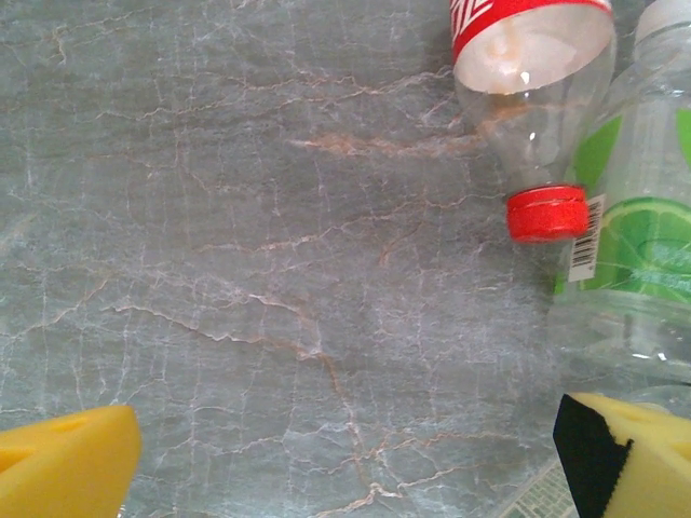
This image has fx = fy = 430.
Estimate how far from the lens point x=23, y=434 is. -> Somewhere near 3.1 inches.
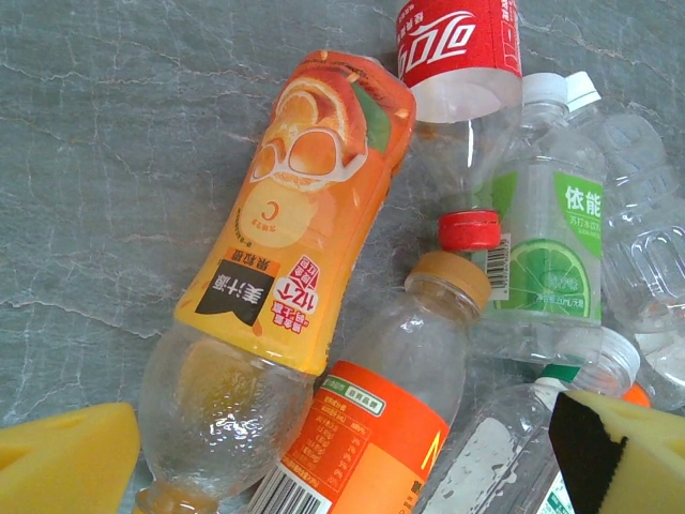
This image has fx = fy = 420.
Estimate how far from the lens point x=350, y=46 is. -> Somewhere near 9.3 inches.
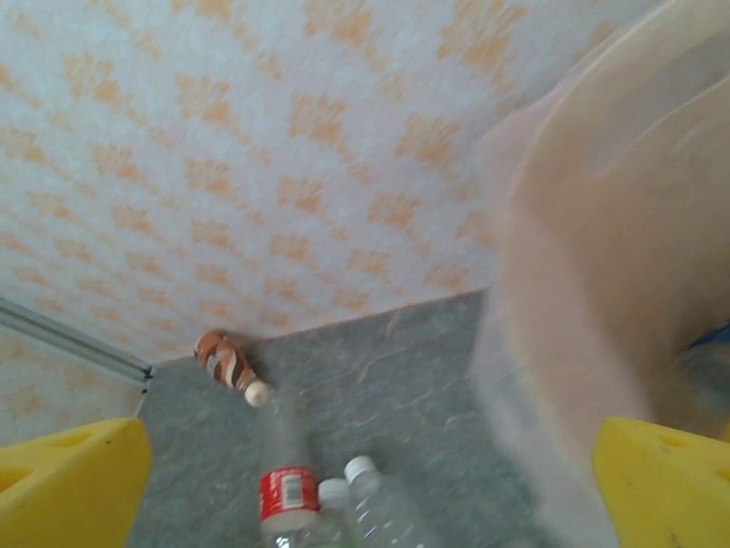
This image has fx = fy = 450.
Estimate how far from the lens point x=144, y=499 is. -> Somewhere near 26.8 inches.
